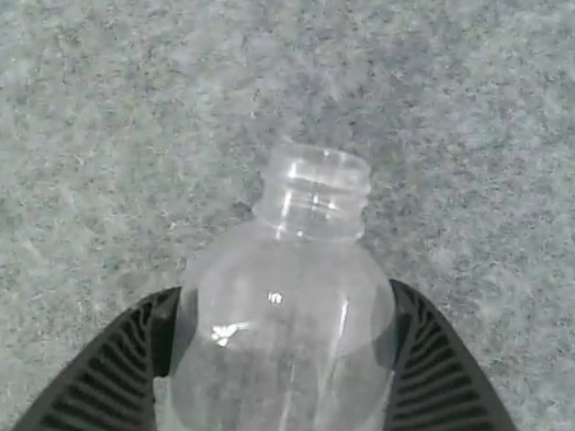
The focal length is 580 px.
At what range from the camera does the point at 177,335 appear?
0.409ft

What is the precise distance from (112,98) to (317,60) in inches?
3.05

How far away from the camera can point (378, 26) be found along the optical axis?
0.215 metres

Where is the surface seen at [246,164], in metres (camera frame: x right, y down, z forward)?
(-0.015, -0.018, 0.206)

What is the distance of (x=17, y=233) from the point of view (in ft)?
0.667

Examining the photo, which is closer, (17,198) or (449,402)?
(449,402)

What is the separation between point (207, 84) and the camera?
0.697ft

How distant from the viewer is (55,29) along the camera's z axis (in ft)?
0.719

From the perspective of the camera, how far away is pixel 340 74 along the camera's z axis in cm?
21.2

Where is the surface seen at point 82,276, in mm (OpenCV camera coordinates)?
(-71, 21, 200)

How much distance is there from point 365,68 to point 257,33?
0.043 metres

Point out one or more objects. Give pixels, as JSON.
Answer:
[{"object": "clear bottle", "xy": [312, 191]}]

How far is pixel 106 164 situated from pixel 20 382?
7.9 cm

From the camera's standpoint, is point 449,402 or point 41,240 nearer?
point 449,402

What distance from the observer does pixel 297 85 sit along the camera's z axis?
0.211m

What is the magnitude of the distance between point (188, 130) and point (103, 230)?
4.7 centimetres

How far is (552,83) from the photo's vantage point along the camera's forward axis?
20.8 centimetres
